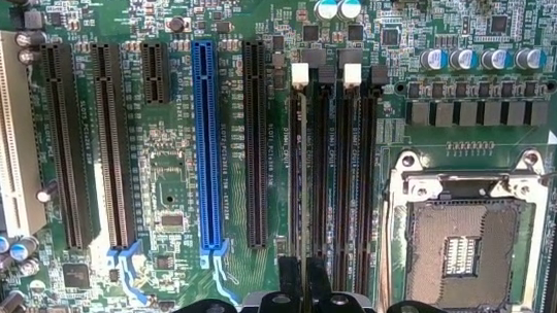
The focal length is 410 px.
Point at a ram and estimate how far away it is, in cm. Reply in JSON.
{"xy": [297, 184], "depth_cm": 18.3}
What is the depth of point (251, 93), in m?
0.170
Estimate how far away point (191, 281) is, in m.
0.194
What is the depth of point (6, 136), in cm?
16.5
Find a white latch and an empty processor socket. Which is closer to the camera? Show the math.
White latch: at (299, 76), depth ~ 15.6 cm
Empty processor socket: at (461, 250), depth ~ 19.1 cm
Compare the depths: 15.6 < 19.1
Closer to the camera: white latch
